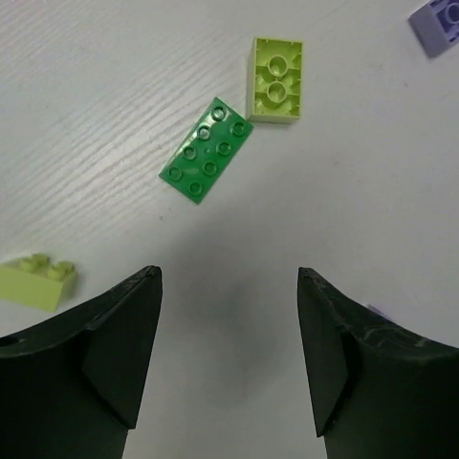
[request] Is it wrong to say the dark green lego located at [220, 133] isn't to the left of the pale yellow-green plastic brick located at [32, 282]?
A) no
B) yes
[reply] A)
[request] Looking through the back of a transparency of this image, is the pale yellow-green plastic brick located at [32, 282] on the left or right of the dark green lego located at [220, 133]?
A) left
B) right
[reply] B)
